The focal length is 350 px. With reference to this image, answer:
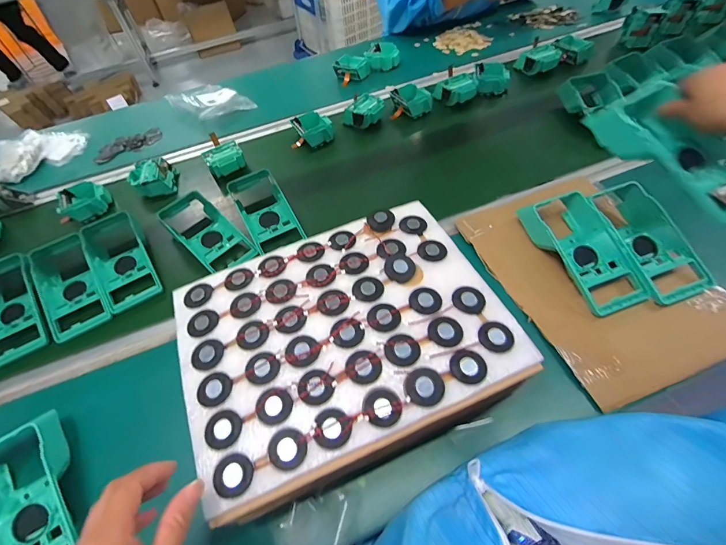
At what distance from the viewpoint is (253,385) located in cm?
32.5

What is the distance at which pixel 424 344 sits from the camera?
34.5cm

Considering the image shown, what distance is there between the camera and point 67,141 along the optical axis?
2.753 ft

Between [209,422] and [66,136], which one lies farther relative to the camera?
[66,136]

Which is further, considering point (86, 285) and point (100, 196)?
point (100, 196)

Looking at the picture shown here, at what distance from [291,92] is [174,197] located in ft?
1.590

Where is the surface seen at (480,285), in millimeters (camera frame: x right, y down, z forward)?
(127, 15, 385)

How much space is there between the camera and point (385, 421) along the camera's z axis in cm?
30.5

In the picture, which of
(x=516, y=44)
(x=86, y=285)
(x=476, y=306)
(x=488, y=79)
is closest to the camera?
(x=476, y=306)

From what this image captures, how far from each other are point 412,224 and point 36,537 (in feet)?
1.752

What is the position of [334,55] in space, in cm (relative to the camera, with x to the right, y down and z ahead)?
(-7.8, -57.6, 93.0)

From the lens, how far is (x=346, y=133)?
786 mm

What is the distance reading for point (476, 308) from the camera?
0.365 meters

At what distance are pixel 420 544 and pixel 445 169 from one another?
2.298ft

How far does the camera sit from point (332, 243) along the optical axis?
1.390 ft

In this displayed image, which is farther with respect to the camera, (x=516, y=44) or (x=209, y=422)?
(x=516, y=44)

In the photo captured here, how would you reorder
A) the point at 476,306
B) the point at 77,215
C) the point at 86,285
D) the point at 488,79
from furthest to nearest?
the point at 488,79 → the point at 77,215 → the point at 86,285 → the point at 476,306

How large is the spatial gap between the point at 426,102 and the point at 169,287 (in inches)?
25.73

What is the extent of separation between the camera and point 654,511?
0.203m

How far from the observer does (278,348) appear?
0.346 m

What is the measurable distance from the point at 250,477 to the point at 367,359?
0.141m

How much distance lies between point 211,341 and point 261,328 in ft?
0.179

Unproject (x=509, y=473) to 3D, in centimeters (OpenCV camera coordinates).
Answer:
(10.5, 14.6, 25.4)
